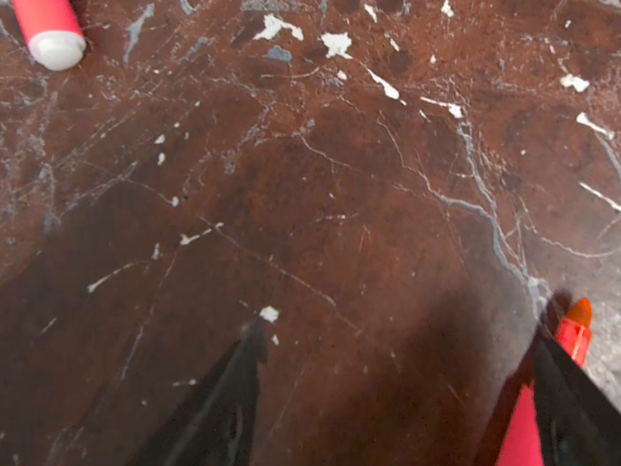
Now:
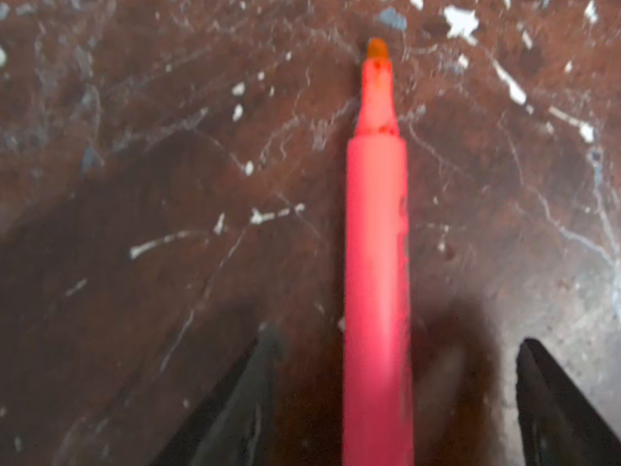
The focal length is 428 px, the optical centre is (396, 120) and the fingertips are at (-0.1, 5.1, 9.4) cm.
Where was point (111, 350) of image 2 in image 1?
[81, 370]
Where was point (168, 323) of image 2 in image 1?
[123, 340]
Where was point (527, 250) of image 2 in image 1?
[414, 221]
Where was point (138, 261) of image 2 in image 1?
[95, 294]
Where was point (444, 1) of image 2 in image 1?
[320, 29]
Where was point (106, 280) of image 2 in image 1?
[72, 314]
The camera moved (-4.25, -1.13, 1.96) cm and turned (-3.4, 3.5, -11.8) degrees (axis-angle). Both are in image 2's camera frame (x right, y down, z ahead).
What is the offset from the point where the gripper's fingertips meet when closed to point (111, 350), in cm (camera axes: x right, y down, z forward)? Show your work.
In image 1: (81, 370)
Lens distortion: small
With the camera's turn undone = (81, 370) rotated by (3.4, -3.5, 11.8) degrees = (5, 276)
Parallax in x = 5 − 111 = -106 px
Pixels from centre = 5 − 396 = -391 px
Depth = (focal length × move right − pixels from centre × move ahead) ÷ parallax = (428 × (-4.25) − (-391) × 1.96) ÷ (-106) = (-1819 − (-766.36)) ÷ (-106) = -1052.64 ÷ (-106) = 9.9 cm
Right of the camera ≈ -6.6 cm
Down from the camera ≈ 5.0 cm
From the fingertips = (right, down, depth) − fingertips = (-6.6, 5.0, 9.9) − (-0.1, 5.1, 9.4) = (-6.5, -0.1, 0.5) cm
Would closing now pinch that exact spot? no
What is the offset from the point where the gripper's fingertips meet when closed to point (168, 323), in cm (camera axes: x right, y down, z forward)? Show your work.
In image 1: (123, 340)
Lens distortion: small
With the camera's turn undone = (123, 340) rotated by (3.4, -3.5, 11.8) degrees = (54, 254)
Parallax in x = 54 − 168 = -114 px
Pixels from centre = 54 − 396 = -342 px
Depth = (focal length × move right − pixels from centre × move ahead) ÷ parallax = (428 × (-4.25) − (-342) × 1.96) ÷ (-114) = (-1819 − (-670.32)) ÷ (-114) = -1148.68 ÷ (-114) = 10.1 cm
Right of the camera ≈ -5.4 cm
Down from the camera ≈ 4.5 cm
From the fingertips = (right, down, depth) − fingertips = (-5.4, 4.5, 10.1) − (-0.1, 5.1, 9.4) = (-5.3, -0.6, 0.7) cm
Would closing now pinch that exact spot? no
